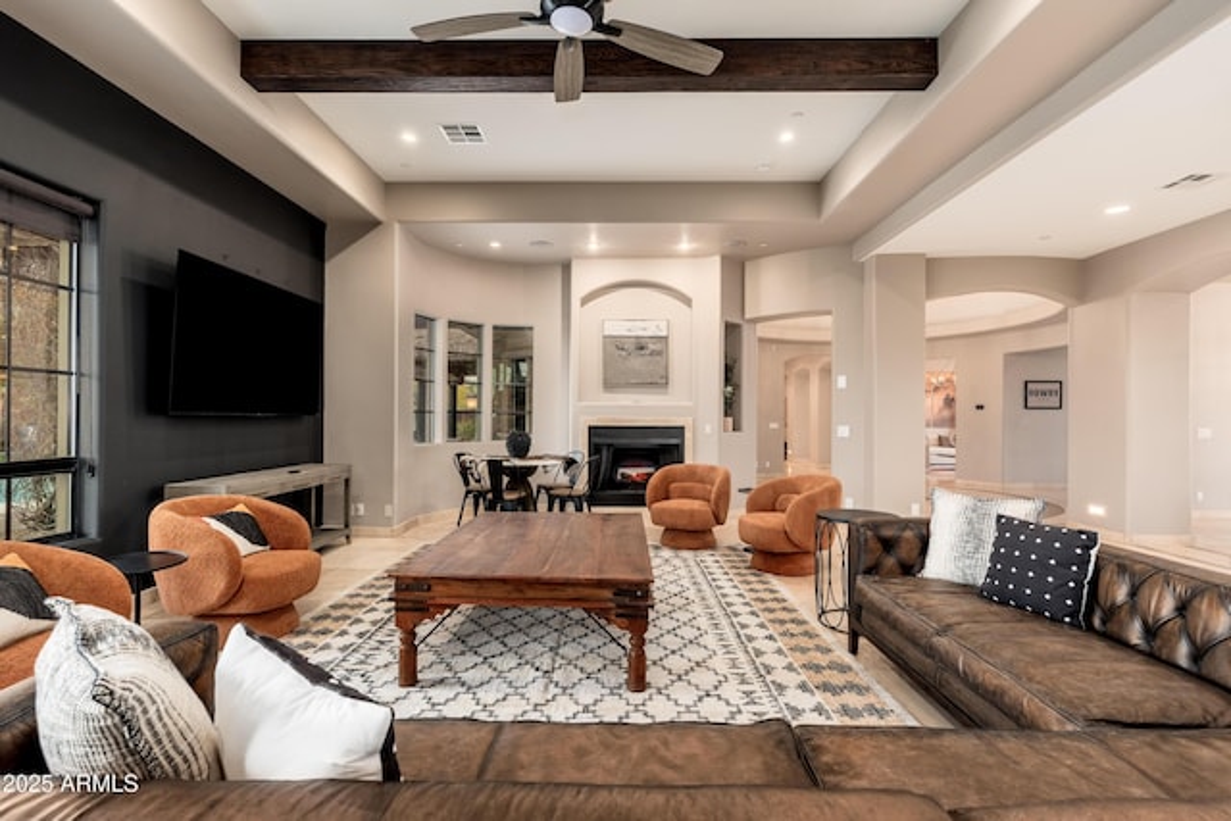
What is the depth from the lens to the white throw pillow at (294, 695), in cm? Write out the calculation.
Opposite edges: (213, 711), (393, 712)
Actual size across the line of sight: about 30.3 cm
Size in the image = sqrt((393 - 213)^2 + (712 - 711)^2) = 180 px
Focal length: about 620 px
Distance from the camera = focal length * actual size / size in the image = 620 * 30.3 / 180 = 104.4 cm
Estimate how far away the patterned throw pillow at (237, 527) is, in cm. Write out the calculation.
Opposite edges: (204, 517), (269, 549)
Actual size across the line of sight: about 41.7 cm
Size in the image = sqrt((269 - 204)^2 + (549 - 517)^2) = 72 px
Distance from the camera = focal length * actual size / size in the image = 620 * 41.7 / 72 = 359.1 cm
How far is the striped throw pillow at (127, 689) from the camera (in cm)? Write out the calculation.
Opposite edges: (36, 732), (217, 732)
Actual size across the line of sight: about 27.7 cm
Size in the image = 217 - 36 = 181 px
Distance from the camera = focal length * actual size / size in the image = 620 * 27.7 / 181 = 94.9 cm
